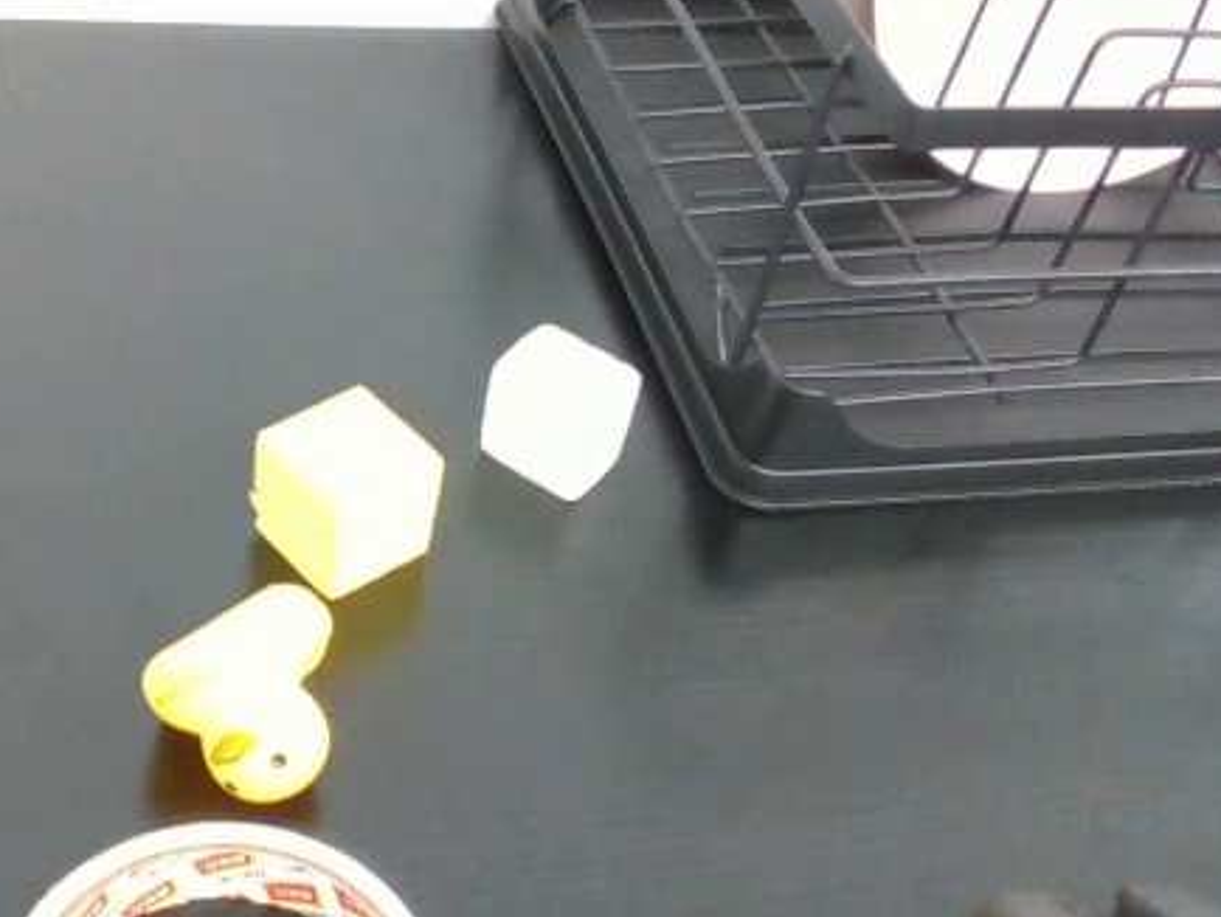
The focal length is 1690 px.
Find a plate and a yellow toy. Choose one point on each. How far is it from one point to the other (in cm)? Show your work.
Plate: pixel (1025, 40), depth ≈ 61.0 cm
Yellow toy: pixel (226, 682), depth ≈ 39.7 cm
Gap across the image ≈ 33.8 cm
Depth gap = 61.0 − 39.7 = 21.3 cm
Distance = √(gap across the image² + depth gap²) = √(33.8² + 21.3²) = 40.0 cm
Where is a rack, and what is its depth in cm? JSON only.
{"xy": [876, 324], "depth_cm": 56.7}
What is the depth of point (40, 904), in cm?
36.0
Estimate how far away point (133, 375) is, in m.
0.519
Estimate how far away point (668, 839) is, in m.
0.418
